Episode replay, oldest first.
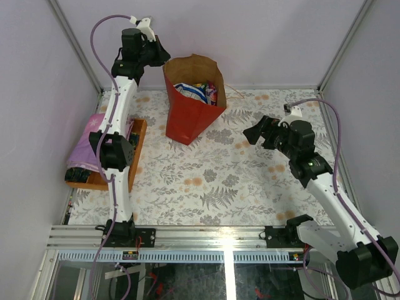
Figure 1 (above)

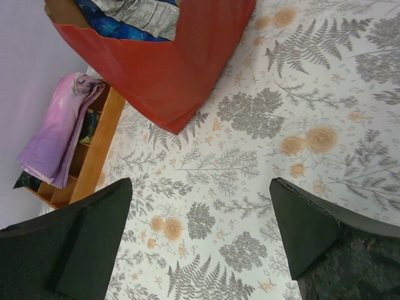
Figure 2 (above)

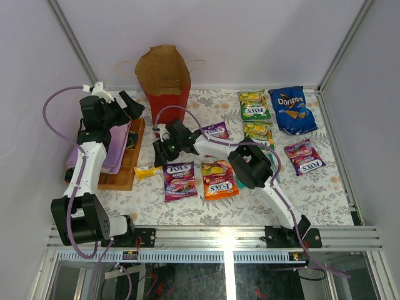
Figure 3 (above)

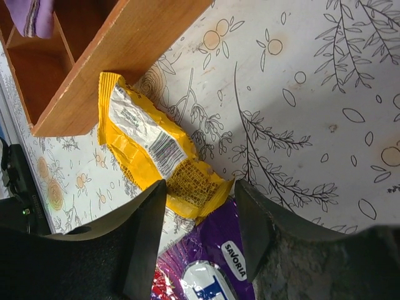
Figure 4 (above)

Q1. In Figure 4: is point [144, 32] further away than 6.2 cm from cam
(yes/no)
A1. yes

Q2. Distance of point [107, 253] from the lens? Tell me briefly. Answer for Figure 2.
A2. 11 cm, roughly.

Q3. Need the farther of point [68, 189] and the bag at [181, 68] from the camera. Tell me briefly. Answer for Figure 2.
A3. Point [68, 189], it's more distant.

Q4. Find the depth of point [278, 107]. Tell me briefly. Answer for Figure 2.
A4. Looks like 39 cm.

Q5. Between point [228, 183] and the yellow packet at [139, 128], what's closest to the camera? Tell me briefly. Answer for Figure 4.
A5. Point [228, 183] sits closer.

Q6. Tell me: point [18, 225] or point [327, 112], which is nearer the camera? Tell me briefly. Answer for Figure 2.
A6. It's point [18, 225].

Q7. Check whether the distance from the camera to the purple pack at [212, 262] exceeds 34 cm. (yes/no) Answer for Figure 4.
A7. no

